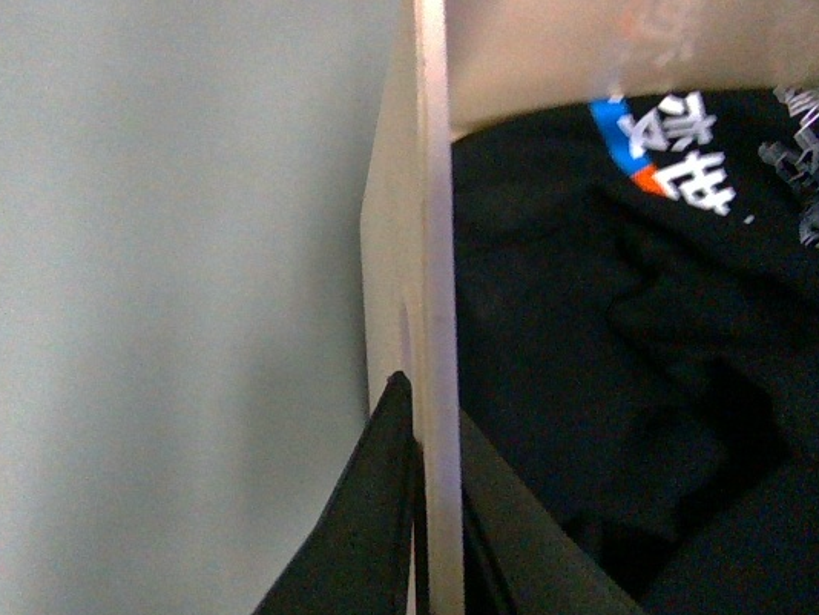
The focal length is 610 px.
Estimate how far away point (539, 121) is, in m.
0.28
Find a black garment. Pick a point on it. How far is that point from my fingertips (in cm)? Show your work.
Where the fingertips would meet: pixel (409, 388), depth ≈ 10.2 cm
Black garment: pixel (649, 336), depth ≈ 26.0 cm
Ahead = object depth − fingertip depth = 26.0 − 10.2 = 15.8 cm
Right of the fingertips ≈ 11.9 cm
Down from the fingertips ≈ 0.7 cm
Distance = √(ahead² + right² + down²) = √(15.8² + 11.9² + 0.7²) = 19.8 cm
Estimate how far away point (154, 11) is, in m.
0.37
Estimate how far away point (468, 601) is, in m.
0.07
